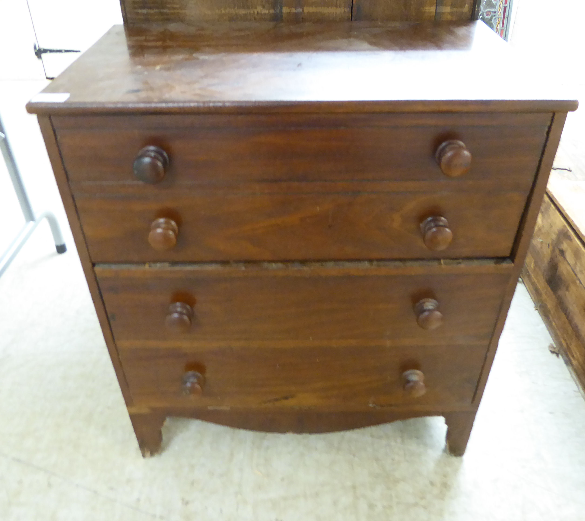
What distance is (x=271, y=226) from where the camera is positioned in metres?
0.75

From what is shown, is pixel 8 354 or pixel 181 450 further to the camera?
pixel 8 354

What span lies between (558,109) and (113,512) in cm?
110

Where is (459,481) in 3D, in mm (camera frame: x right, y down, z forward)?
(371, 491, 1056)

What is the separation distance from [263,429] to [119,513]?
345 millimetres

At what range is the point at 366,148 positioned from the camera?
673mm

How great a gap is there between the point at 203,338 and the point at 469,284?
0.49m

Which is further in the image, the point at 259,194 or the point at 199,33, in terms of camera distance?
the point at 199,33

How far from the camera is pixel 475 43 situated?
2.73 feet

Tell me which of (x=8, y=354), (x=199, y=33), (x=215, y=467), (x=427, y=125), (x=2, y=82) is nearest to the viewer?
(x=427, y=125)

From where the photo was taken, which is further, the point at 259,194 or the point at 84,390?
the point at 84,390

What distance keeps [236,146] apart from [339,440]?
2.56 ft

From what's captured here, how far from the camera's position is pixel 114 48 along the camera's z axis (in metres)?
0.82

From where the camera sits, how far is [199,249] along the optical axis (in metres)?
0.77

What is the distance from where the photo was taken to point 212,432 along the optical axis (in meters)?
1.16

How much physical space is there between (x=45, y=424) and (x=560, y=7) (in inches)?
84.2

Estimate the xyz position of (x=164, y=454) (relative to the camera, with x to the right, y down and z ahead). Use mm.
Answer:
(-299, 454, 1115)

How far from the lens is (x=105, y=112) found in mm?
635

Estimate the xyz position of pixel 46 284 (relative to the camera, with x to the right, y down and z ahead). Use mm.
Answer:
(-815, 81, 1577)

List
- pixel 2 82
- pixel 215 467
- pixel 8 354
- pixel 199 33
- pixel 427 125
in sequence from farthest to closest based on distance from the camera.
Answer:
1. pixel 2 82
2. pixel 8 354
3. pixel 215 467
4. pixel 199 33
5. pixel 427 125

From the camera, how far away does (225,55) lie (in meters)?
0.78

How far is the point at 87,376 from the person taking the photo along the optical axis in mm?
1285

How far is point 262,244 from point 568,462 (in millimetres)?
887
